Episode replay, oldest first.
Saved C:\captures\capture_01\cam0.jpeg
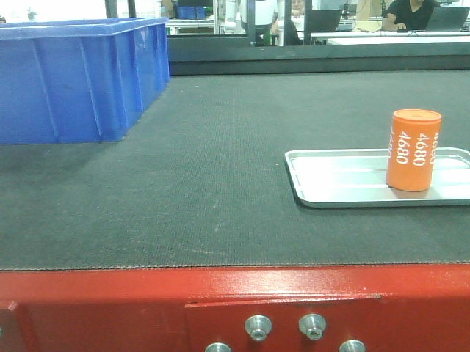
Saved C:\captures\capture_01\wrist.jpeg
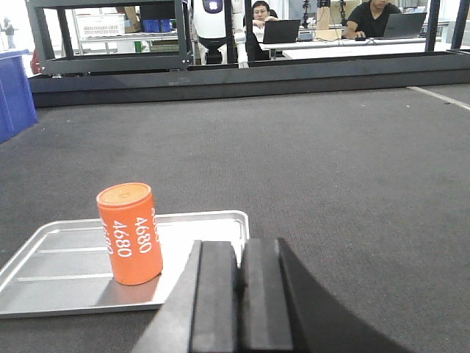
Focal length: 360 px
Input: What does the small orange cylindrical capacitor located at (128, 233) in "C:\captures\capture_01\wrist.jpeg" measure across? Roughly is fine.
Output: 4 centimeters
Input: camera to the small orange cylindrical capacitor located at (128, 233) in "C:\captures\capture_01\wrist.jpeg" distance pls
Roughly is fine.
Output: 30 centimeters
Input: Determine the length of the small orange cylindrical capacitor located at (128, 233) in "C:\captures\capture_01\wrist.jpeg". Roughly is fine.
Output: 9 centimeters
